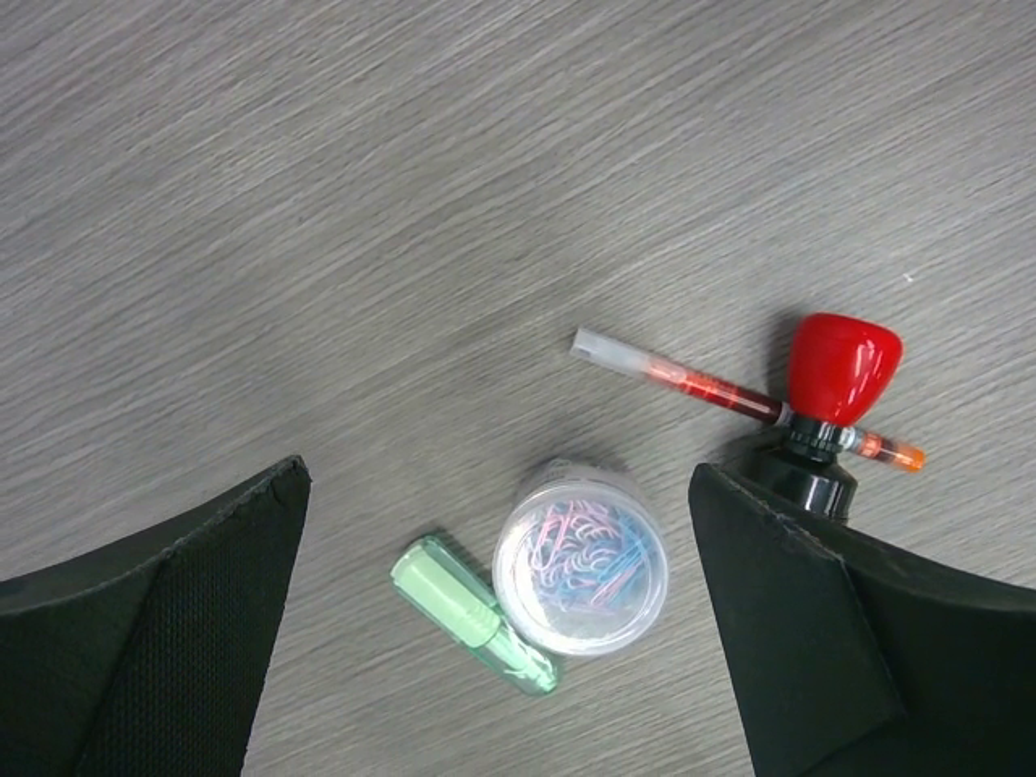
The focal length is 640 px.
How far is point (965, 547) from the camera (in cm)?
25.2
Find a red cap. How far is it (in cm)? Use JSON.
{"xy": [847, 356], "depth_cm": 21.5}
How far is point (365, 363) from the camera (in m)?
0.261
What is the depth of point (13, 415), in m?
0.277
